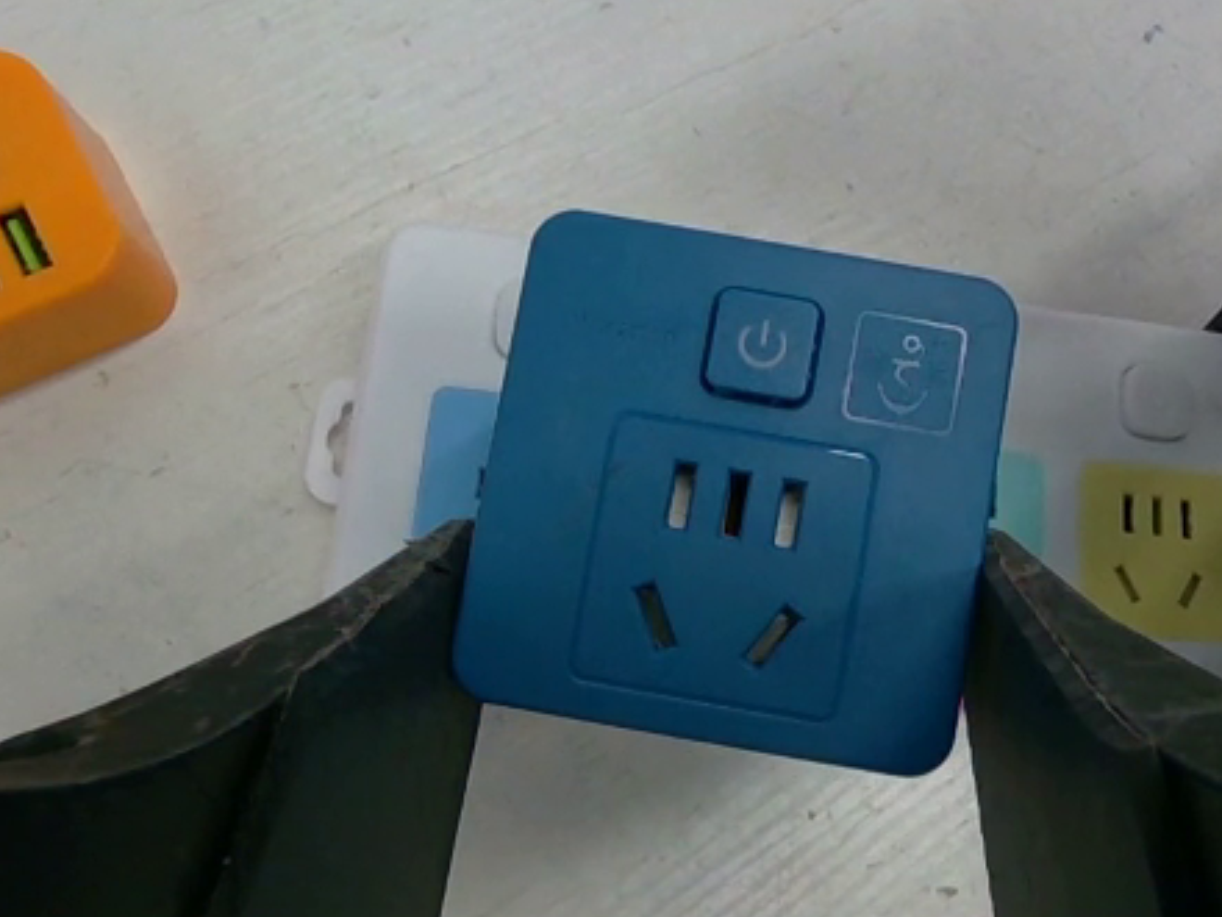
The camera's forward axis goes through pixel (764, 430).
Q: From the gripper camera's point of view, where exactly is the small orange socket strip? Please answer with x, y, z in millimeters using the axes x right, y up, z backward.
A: (-130, 30, -191)
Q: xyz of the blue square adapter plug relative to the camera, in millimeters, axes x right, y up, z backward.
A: (-4, -10, -130)
